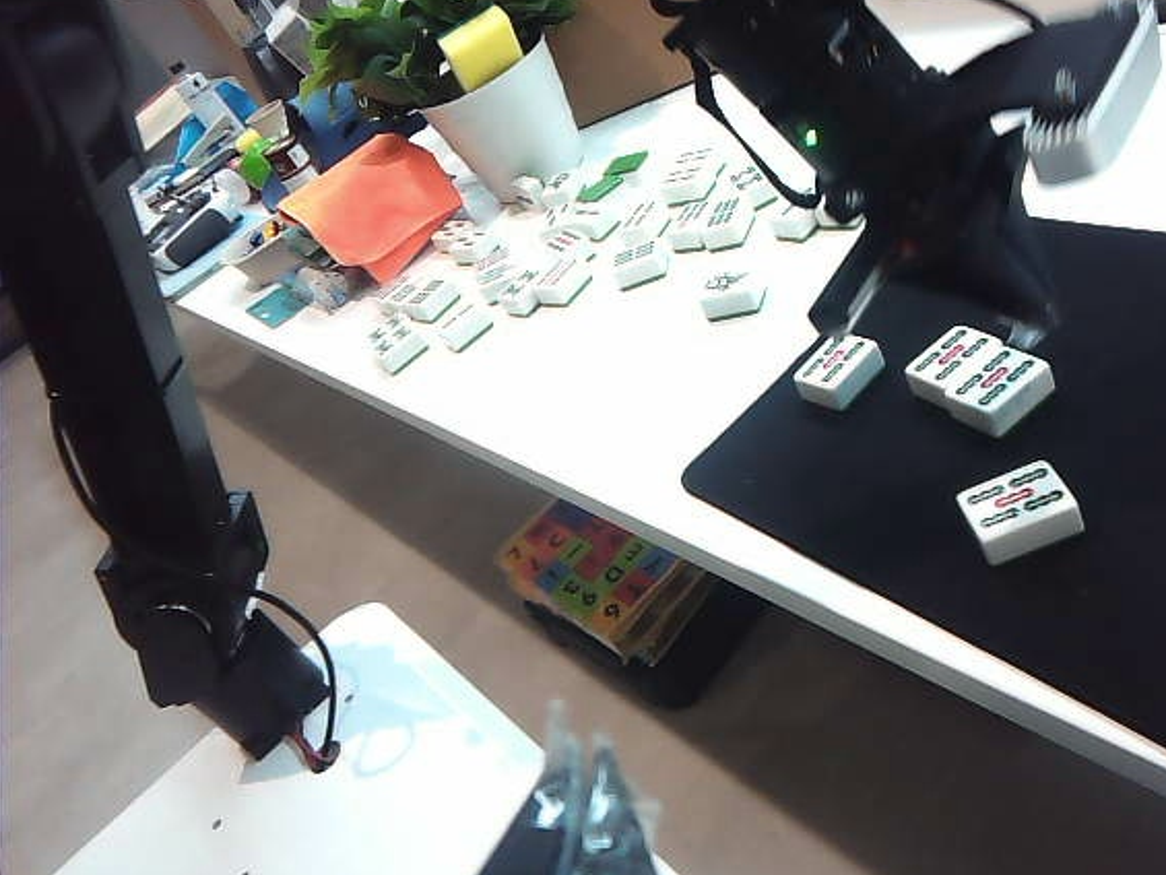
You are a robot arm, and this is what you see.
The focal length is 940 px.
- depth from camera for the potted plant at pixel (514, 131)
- 96.3 cm
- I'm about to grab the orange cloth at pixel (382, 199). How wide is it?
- 15.4 cm
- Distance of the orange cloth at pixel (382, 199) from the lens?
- 100.5 cm
